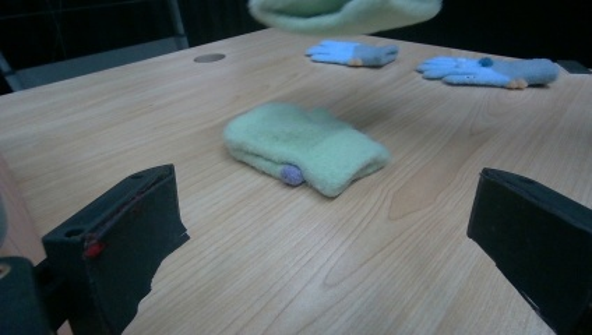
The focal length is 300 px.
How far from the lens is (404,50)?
45.5 centimetres

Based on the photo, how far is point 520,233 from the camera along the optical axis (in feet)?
0.24

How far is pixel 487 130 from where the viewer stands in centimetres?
25.4

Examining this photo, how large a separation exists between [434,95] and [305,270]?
252mm

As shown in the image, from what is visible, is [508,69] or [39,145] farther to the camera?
[508,69]

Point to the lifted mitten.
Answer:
[345,13]

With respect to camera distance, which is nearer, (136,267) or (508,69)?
(136,267)

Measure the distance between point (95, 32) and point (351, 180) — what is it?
5.731ft

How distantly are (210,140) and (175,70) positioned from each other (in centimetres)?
23.1

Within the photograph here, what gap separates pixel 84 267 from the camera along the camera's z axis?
5.6 centimetres

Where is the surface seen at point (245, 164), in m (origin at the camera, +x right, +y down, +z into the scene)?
(-0.039, -0.003, 0.231)

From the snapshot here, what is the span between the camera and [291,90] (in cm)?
34.9

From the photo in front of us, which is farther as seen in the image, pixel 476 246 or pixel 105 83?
pixel 105 83

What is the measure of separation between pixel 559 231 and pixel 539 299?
0.059 feet

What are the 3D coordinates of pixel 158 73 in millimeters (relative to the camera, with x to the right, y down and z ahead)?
(-195, -134, 427)

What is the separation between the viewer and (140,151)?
0.833 ft

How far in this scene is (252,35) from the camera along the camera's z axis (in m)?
0.59

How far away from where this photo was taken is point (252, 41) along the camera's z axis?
553 millimetres
